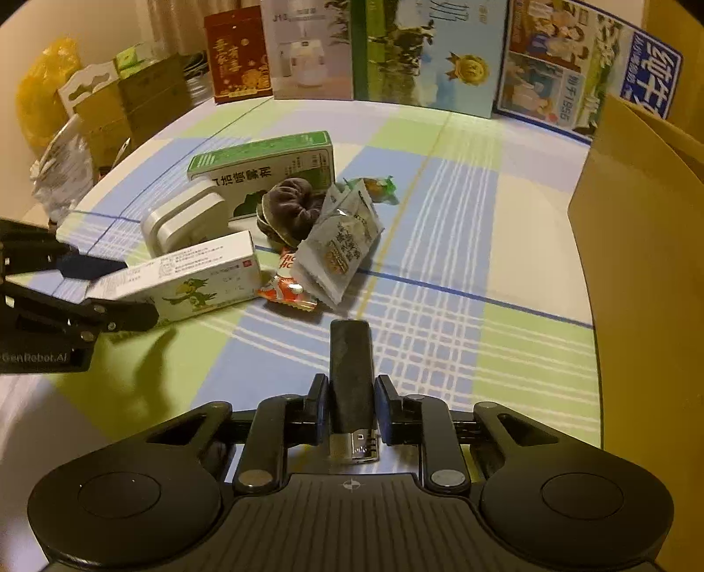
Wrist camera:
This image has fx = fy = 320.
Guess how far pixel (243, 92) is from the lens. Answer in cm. That's 45.5 cm.
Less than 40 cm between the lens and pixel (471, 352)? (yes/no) Yes.
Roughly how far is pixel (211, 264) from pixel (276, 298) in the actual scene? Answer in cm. Roughly 4.5 cm.
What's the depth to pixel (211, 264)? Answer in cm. The depth is 18.4 cm.
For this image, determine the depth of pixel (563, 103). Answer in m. The camera is 0.340 m from pixel (563, 103).
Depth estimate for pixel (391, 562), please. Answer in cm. About 3.7 cm from the camera.
